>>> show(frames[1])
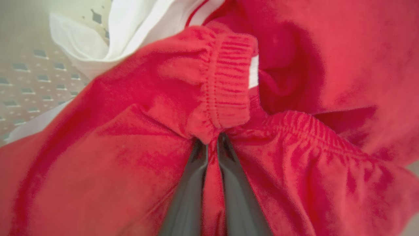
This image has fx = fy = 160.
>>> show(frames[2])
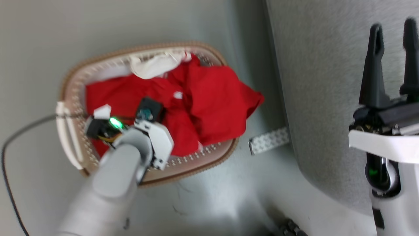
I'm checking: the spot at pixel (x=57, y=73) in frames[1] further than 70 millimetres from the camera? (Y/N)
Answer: Y
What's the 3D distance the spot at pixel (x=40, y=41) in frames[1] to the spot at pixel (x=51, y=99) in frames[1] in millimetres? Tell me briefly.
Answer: Just about 53 millimetres.
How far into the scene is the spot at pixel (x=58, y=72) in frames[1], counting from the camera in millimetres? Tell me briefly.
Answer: 114 millimetres from the camera.
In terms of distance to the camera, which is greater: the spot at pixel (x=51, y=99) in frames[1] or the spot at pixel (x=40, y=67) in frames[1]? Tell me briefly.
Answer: Looks like the spot at pixel (x=51, y=99) in frames[1].
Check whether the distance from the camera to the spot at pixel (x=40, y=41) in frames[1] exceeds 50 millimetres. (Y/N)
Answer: Y
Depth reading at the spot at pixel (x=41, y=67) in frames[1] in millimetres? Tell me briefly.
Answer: Looks like 101 millimetres.
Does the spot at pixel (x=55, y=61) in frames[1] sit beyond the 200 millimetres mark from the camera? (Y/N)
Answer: N
